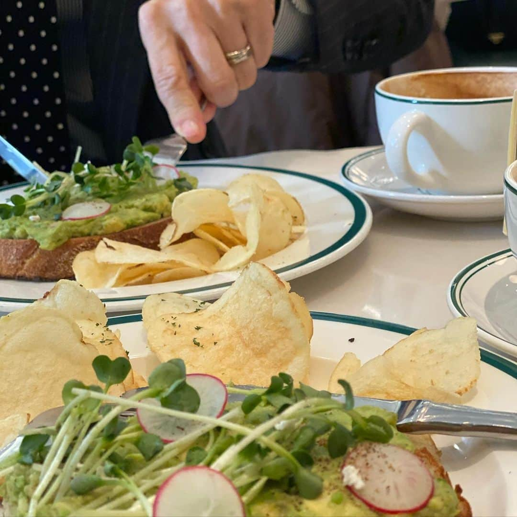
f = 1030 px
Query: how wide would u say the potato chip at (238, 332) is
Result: 5.9 cm
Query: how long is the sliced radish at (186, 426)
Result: 2.8 cm
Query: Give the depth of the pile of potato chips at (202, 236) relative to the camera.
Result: 52.0 cm
